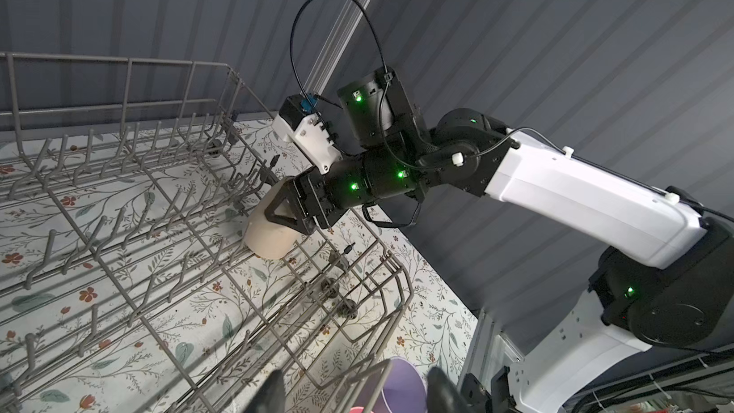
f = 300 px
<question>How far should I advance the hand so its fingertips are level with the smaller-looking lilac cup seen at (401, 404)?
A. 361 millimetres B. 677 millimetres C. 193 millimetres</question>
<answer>C. 193 millimetres</answer>
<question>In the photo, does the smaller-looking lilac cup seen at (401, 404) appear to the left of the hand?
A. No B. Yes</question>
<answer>A. No</answer>
